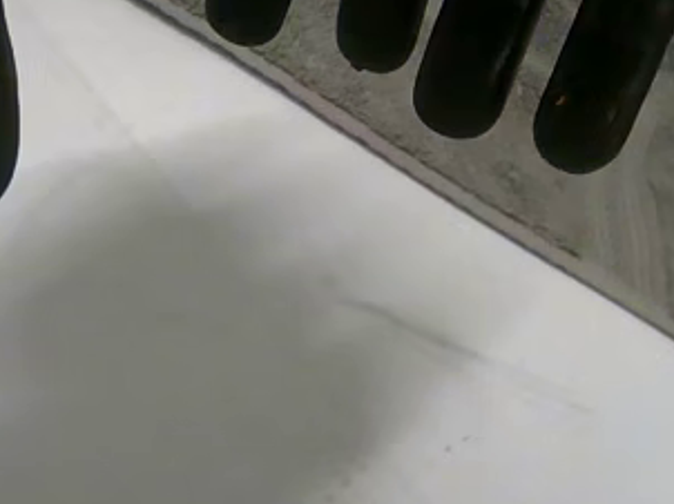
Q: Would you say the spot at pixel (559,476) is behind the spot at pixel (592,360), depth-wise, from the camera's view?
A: No.
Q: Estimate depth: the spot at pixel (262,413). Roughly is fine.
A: It's roughly 19 centimeters from the lens.
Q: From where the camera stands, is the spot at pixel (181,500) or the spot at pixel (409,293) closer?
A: Looks like the spot at pixel (181,500).
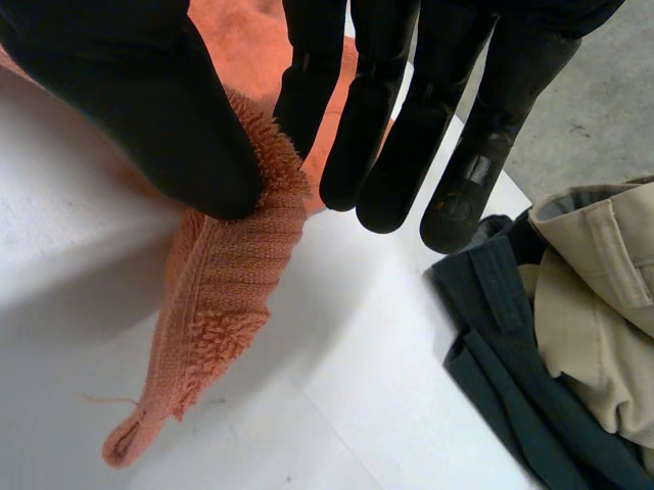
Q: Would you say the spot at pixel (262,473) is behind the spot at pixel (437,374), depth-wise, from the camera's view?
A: No.
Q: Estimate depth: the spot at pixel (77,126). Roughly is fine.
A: It's roughly 18 centimeters from the lens.
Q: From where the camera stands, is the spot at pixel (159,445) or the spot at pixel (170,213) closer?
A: Looks like the spot at pixel (159,445).
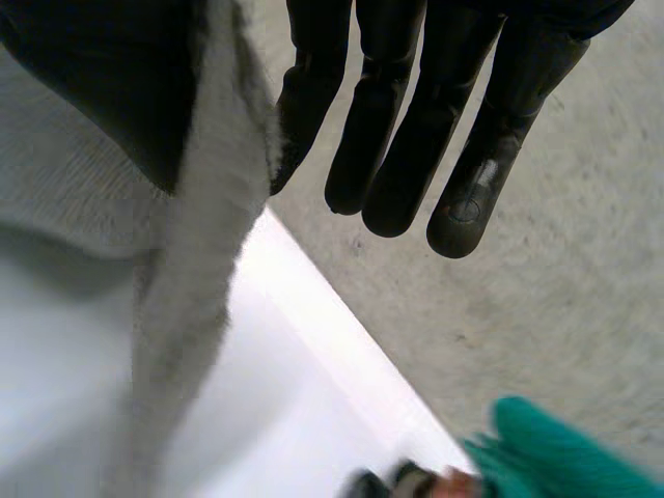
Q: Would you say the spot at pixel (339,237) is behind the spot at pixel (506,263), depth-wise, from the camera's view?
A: Yes.
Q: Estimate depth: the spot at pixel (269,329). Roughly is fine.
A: It's roughly 44 centimeters from the lens.
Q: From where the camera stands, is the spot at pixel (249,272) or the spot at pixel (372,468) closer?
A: Looks like the spot at pixel (372,468).
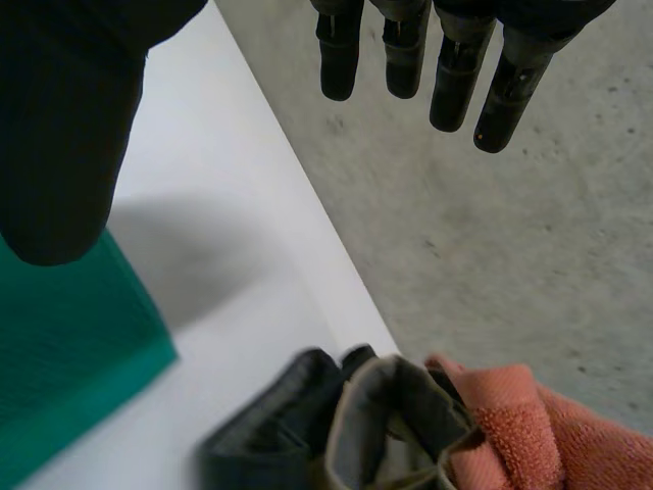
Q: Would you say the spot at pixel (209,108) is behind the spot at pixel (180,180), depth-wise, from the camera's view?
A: Yes.
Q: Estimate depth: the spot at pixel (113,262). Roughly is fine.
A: It's roughly 22 centimeters from the lens.
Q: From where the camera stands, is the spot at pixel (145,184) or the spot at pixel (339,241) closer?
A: Looks like the spot at pixel (145,184).
